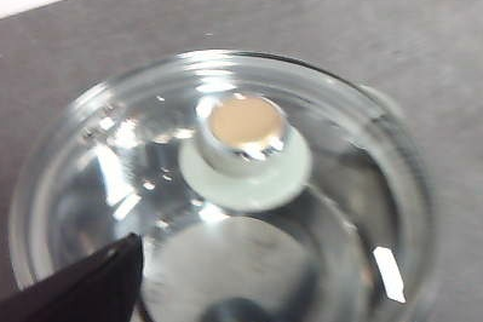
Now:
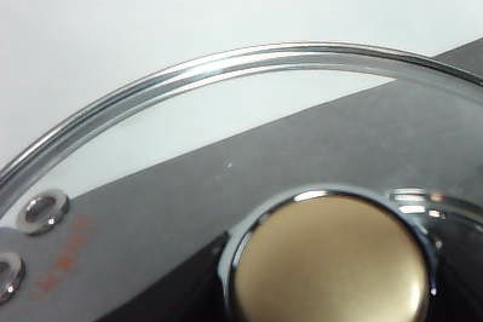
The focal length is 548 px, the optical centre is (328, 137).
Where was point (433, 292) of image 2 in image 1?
on the gripper
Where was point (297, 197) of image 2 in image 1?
moved
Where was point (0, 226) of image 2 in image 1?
out of view
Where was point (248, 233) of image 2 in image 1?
moved
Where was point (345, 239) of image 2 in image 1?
moved
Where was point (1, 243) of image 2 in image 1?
out of view
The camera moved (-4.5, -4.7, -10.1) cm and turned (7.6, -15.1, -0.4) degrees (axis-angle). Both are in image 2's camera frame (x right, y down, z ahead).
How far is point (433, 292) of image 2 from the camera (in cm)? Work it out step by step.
In image 1: it moves with the camera, so can't triangulate
Estimated depth ≈ 9.8 cm
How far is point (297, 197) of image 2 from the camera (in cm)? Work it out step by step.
In image 1: it moved, so can't triangulate
Estimated depth ≈ 10.8 cm
